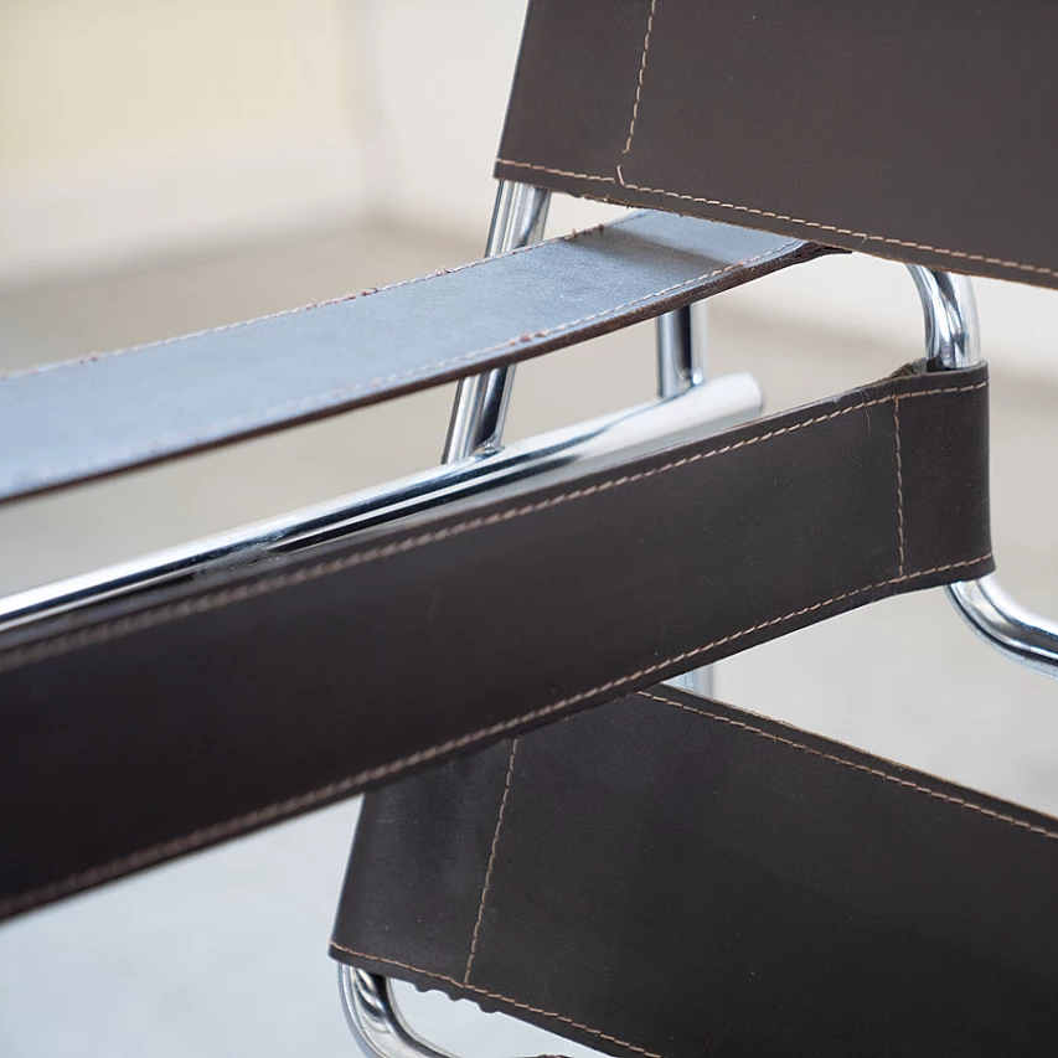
the chrome tubular frame seen at <485, 437> distance to camera: 1045 mm
point <35, 723> distance to camera: 786 mm
viewer distance to the chrome tube seen at <677, 382>: 1117 mm
estimated depth of point <950, 115>: 931 mm
measured depth of point <599, 758>: 1017 mm
